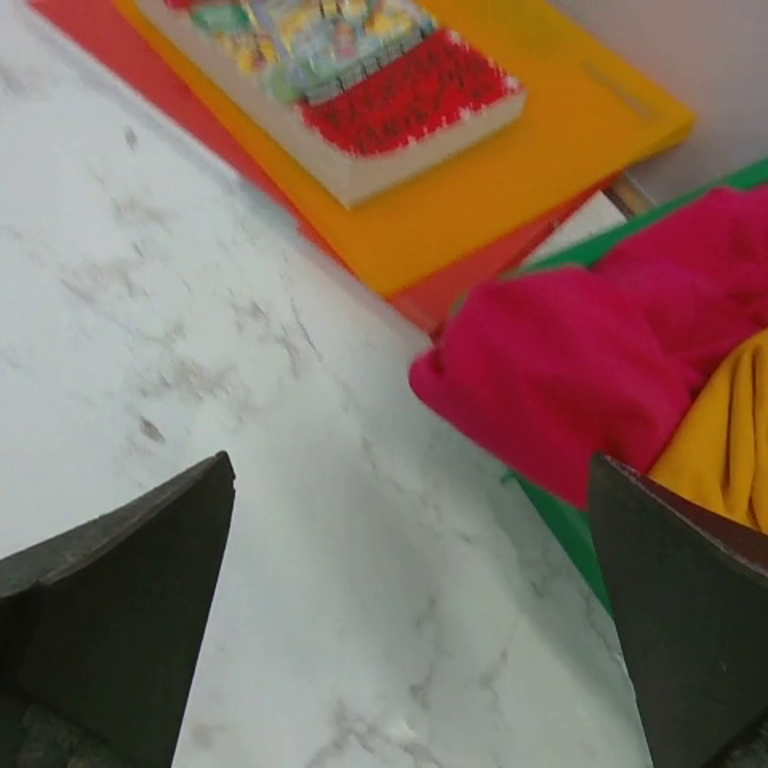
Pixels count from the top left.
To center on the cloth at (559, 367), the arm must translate right.
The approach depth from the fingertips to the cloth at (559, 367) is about 5.2 centimeters.
